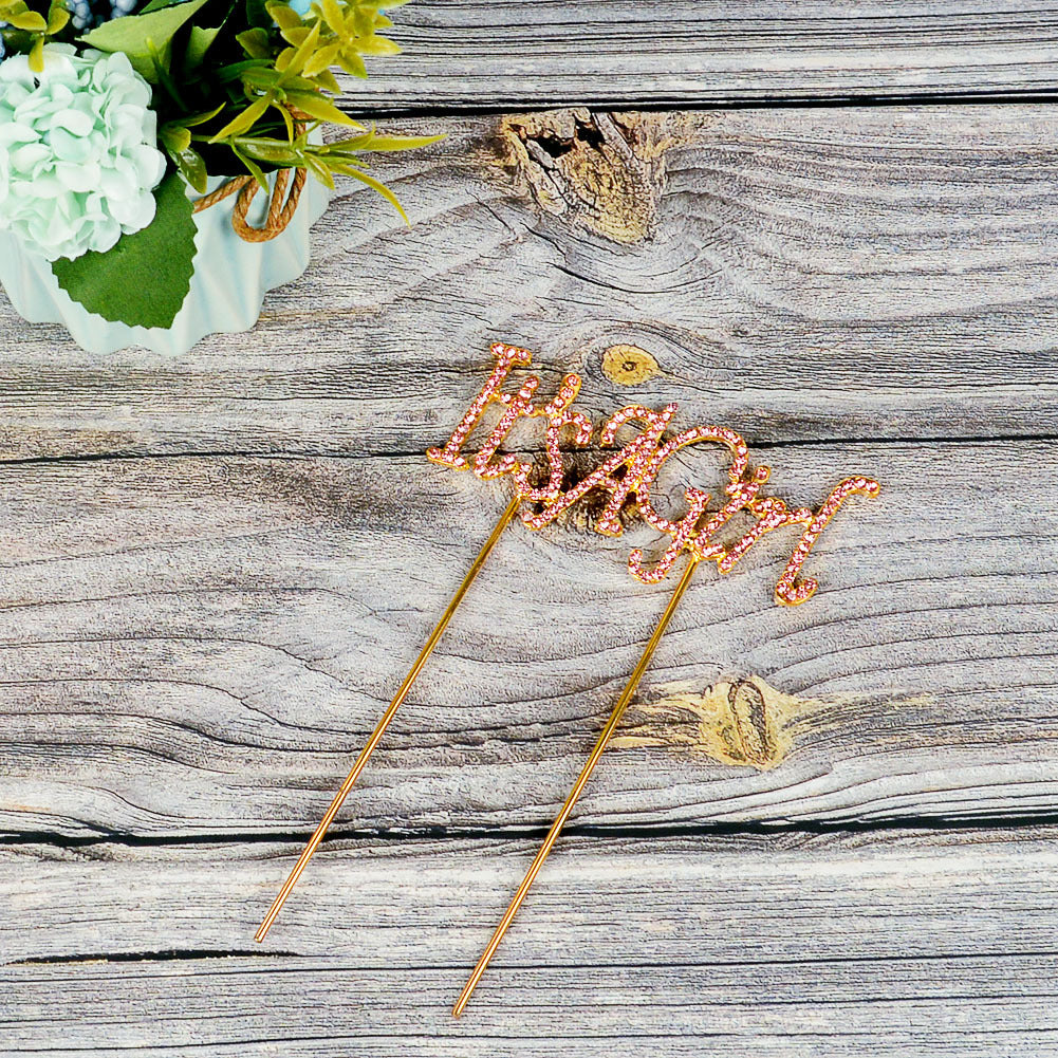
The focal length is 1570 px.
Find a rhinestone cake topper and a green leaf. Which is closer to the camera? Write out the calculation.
Rhinestone cake topper: pixel (622, 485), depth ≈ 38.6 cm
Green leaf: pixel (137, 266), depth ≈ 32.5 cm
Comparison: 32.5 < 38.6
Closer: green leaf
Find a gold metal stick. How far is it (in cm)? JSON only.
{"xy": [576, 787], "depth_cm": 38.3}
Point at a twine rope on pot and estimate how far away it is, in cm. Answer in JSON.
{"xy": [246, 198], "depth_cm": 34.5}
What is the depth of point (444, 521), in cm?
39.6
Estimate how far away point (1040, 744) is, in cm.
39.4
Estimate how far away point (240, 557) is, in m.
0.394
